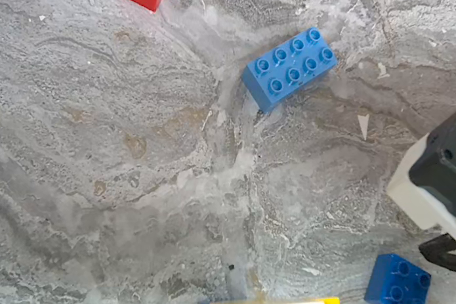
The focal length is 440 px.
Treating the image as a 2D array with row 0 at the bottom, is the light blue long brick near (290, 67) in a lower-numbered row than the small dark blue square brick near (398, 280)?
A: yes B: no
Answer: B
If the picture were rotated 90 degrees to the right, would the small dark blue square brick near (398, 280) sit below or above the light blue long brick near (290, 67)?
A: above B: below
Answer: B
Would pulling the small dark blue square brick near (398, 280) to the right bring it closer to the centre of the photo?
A: yes B: no
Answer: B
